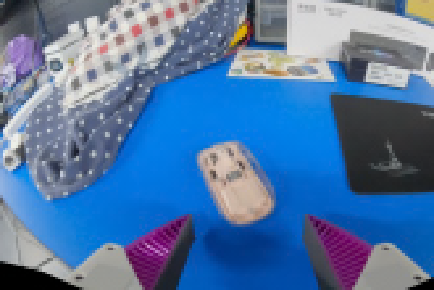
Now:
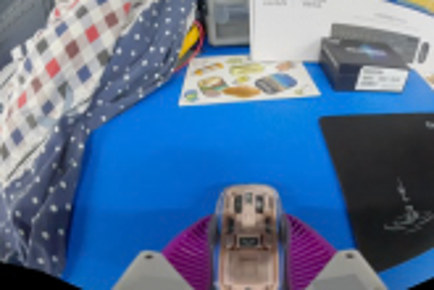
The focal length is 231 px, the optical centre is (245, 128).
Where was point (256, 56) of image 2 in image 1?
[290, 52]
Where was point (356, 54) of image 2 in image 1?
[366, 53]
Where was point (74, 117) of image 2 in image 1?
[145, 70]
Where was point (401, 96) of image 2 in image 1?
[403, 91]
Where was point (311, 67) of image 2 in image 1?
[332, 64]
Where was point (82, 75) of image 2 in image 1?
[158, 41]
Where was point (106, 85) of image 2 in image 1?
[174, 53]
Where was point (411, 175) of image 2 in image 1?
[399, 139]
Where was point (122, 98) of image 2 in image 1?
[184, 65]
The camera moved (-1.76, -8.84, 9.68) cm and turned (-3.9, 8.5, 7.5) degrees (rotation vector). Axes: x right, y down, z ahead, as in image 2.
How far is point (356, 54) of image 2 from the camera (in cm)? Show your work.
Same point in image 1: (366, 53)
Lens distortion: too large to triangulate
Depth by eye: about 33.2 cm
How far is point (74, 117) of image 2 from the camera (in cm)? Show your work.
Same point in image 1: (145, 70)
Lens distortion: too large to triangulate
Depth by eye: about 25.6 cm
